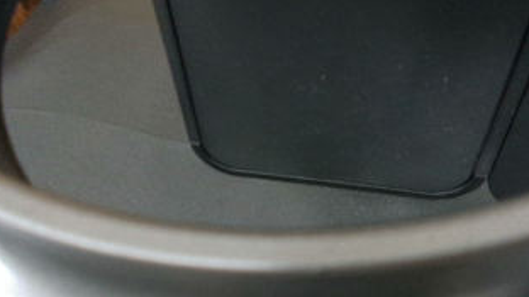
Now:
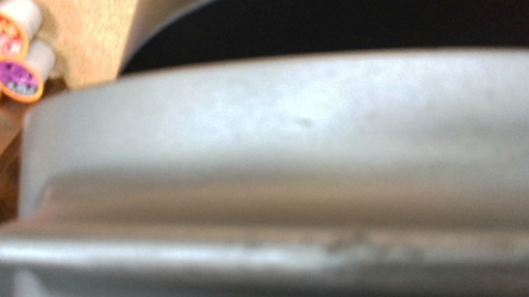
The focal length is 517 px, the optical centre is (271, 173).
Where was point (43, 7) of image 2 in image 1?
out of view
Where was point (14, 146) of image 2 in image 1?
out of view
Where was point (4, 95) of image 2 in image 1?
out of view
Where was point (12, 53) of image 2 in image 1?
out of view
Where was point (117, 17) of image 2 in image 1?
out of view
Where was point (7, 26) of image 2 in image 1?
out of view
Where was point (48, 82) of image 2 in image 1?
out of view
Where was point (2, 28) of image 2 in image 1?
out of view
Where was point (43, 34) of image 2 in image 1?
out of view
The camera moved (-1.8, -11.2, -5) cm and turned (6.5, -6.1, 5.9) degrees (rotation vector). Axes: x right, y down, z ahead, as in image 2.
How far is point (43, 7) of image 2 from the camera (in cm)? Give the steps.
Same point in image 1: out of view, so can't triangulate
Estimated depth ≈ 49.5 cm
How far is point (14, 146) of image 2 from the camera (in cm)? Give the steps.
Same point in image 1: out of view, so can't triangulate
Estimated depth ≈ 48.8 cm
